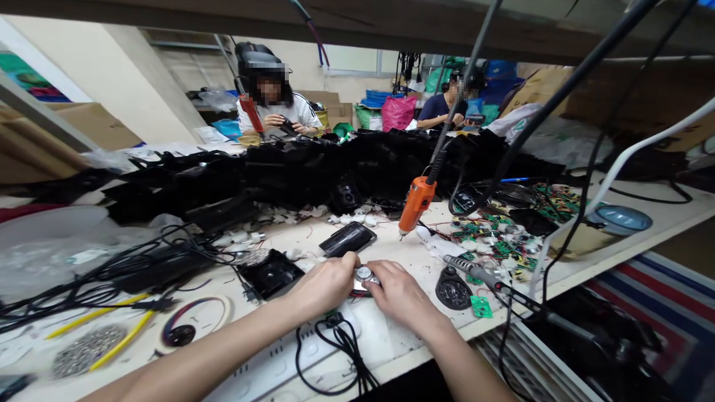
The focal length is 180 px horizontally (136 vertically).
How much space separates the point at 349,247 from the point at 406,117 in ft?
7.663

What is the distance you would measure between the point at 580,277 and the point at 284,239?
68.6cm

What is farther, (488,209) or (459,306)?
(488,209)

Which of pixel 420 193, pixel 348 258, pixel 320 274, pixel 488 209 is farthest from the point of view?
pixel 488 209

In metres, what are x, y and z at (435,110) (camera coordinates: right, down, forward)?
(0.606, -0.926, 1.321)

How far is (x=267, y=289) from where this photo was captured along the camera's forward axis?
1.127 feet

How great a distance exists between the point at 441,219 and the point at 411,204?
0.287 meters

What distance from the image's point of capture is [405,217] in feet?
1.062

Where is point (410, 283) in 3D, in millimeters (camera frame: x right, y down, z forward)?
(83, 171, 275)

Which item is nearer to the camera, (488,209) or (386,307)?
(386,307)

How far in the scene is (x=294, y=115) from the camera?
115.4 cm

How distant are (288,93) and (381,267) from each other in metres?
1.217

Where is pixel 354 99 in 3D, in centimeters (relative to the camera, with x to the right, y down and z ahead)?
(-2.1, -194.6, 260.5)

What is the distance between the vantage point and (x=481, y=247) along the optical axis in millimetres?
388

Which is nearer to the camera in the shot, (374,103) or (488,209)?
(488,209)

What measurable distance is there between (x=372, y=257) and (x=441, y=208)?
30.3 cm

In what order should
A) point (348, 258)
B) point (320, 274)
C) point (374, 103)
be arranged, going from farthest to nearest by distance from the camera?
1. point (374, 103)
2. point (348, 258)
3. point (320, 274)

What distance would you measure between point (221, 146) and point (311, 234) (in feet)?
2.909

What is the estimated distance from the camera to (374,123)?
247.4cm

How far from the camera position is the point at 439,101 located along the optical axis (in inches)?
51.18

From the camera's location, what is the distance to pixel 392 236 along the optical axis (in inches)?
17.88

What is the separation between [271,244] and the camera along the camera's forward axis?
45.0cm

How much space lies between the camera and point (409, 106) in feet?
6.803
